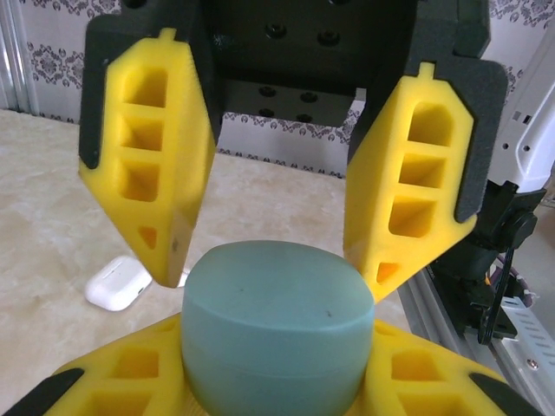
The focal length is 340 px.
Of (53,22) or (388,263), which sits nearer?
(388,263)

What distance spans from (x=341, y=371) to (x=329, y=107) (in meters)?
0.100

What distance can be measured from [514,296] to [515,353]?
0.360 feet

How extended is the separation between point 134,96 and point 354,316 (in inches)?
2.94

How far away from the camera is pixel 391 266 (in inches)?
3.51

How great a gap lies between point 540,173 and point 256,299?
385 millimetres

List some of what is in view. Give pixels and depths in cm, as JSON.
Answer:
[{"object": "charging case", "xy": [277, 329], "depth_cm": 5.5}]

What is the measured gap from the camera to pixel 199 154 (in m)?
0.108

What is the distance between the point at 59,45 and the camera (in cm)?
62.9

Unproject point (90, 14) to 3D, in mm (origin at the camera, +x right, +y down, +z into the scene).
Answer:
(-321, -349, 598)

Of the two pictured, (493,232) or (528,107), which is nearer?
(528,107)

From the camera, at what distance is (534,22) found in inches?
21.87

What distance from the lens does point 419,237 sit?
0.282 feet

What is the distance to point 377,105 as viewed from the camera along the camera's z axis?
102mm

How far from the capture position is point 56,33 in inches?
24.34

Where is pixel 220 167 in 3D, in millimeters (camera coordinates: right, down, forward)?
(-87, -74, 583)

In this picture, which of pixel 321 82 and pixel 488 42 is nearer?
pixel 488 42

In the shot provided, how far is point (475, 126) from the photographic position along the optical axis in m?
0.083
